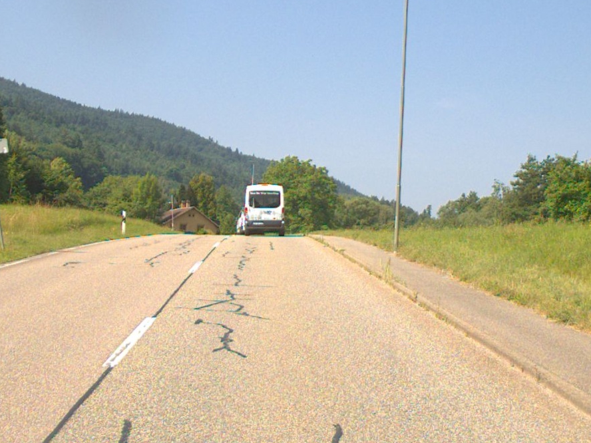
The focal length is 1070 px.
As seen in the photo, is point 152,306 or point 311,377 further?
point 152,306

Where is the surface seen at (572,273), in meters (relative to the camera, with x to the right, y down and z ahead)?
(4.40, 0.78, 17.07)

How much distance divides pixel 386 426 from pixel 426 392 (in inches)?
54.9

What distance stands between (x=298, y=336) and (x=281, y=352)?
123 centimetres

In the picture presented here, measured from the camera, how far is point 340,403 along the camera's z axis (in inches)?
317

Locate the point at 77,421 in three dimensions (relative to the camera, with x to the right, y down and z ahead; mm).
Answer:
(-1454, 1269, 7196)

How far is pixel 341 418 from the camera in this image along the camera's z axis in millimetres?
7604

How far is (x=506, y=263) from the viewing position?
1966cm

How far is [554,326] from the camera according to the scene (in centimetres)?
1292

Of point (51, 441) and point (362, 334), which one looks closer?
point (51, 441)

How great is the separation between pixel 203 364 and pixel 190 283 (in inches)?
353

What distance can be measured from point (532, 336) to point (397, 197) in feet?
60.8

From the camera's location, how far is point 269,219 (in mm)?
52706

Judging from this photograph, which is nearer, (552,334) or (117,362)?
(117,362)

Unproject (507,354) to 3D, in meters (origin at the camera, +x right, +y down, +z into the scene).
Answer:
(2.10, 1.25, 10.68)

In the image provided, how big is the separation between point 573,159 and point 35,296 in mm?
44255

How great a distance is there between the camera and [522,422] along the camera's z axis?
7.56 meters

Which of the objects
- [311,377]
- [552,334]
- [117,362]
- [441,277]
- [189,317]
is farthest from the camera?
[441,277]

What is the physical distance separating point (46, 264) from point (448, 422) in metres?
16.7

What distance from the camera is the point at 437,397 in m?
8.41

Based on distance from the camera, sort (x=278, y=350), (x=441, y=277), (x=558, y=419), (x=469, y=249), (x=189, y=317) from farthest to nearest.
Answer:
1. (x=469, y=249)
2. (x=441, y=277)
3. (x=189, y=317)
4. (x=278, y=350)
5. (x=558, y=419)

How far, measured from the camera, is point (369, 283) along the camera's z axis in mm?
19624

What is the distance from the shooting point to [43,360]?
9829 millimetres
